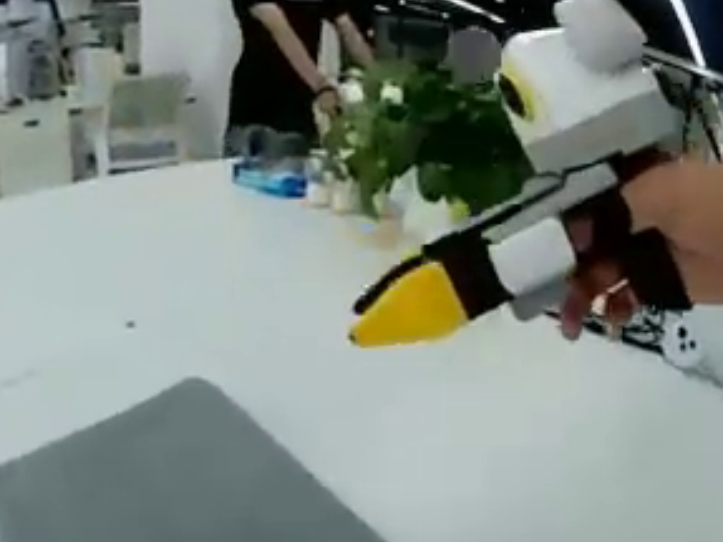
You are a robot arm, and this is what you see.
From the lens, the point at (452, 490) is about 36.1 centimetres away.
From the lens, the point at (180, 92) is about 277.8 centimetres away.
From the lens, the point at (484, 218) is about 28.8 centimetres away.
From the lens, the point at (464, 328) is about 60.1 centimetres away.
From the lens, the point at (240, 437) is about 36.8 centimetres away.
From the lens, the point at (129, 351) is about 44.6 centimetres away.
